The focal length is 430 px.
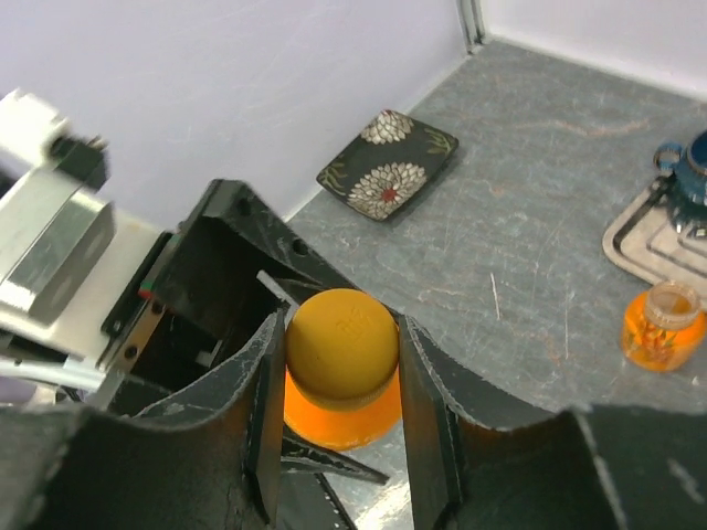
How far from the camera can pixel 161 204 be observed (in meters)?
0.704

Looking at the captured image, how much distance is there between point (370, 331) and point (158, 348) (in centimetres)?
9.3

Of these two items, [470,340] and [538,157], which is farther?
[538,157]

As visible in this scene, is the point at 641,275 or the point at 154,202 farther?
the point at 154,202

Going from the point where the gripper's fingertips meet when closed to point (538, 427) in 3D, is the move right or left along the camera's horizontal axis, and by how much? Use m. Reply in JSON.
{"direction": "right", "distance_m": 0.020}

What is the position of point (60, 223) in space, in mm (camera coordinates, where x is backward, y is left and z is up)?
(-127, 87, 13)

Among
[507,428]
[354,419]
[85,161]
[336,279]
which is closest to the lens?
[507,428]

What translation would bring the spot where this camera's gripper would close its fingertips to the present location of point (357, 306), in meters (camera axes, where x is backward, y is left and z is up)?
(0.000, -0.004, 0.007)

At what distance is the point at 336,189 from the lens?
0.748 m

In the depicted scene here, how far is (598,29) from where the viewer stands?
651 mm

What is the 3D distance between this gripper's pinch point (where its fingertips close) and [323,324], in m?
0.008

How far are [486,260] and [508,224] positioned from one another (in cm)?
6.2

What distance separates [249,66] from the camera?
66.1cm

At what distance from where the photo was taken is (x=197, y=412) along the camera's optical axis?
0.073 metres

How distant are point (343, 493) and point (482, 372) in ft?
0.716

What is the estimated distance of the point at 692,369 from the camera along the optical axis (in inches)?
17.04

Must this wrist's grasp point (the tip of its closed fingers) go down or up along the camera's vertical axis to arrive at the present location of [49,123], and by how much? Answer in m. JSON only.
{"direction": "up", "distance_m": 0.066}

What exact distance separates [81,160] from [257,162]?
25.46 inches

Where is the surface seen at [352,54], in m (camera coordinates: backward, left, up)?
(-0.750, -0.003, 0.369)

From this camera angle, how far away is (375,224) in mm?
695

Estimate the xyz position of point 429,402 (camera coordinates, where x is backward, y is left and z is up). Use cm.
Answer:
(-8.1, -1.5, -2.6)

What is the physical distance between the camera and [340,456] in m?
0.186

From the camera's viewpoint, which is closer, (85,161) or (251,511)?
(251,511)

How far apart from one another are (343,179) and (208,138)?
231mm

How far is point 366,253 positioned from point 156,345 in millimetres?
510

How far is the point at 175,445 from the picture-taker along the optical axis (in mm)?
46

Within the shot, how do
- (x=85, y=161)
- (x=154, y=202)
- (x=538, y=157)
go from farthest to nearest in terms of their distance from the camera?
(x=154, y=202) > (x=538, y=157) > (x=85, y=161)
